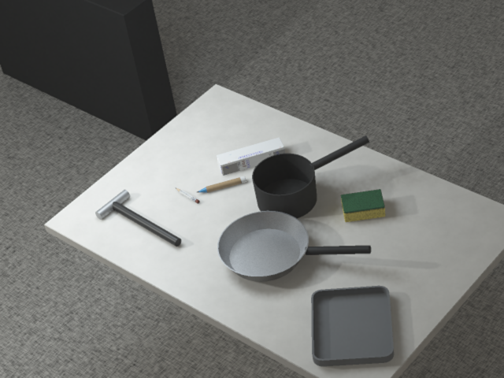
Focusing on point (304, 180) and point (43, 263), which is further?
point (43, 263)

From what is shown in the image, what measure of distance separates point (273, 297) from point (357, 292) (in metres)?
0.213

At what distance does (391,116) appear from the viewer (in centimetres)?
456.8

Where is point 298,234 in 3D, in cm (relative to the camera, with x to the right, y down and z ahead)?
(12.1, 11.9, 320.4)

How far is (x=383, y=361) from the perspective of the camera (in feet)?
9.422

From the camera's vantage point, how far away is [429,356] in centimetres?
370.8

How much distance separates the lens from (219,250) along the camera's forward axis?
316.7 centimetres

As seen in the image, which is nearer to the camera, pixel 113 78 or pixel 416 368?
pixel 416 368

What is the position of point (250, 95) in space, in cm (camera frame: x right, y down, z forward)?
(-0.8, -36.6, 477.5)

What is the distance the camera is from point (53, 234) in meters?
3.386

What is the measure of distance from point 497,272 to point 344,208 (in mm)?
913

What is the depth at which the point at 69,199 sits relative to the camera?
445.7cm

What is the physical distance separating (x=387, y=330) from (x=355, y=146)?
57.6 centimetres

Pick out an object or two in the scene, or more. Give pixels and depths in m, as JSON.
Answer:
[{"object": "marker", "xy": [223, 184], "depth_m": 3.392}, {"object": "tray", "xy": [351, 326], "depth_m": 2.968}]

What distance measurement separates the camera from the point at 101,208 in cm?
336.8

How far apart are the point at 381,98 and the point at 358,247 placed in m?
1.682

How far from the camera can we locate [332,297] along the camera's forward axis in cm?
304.6

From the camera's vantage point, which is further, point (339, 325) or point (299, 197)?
point (299, 197)
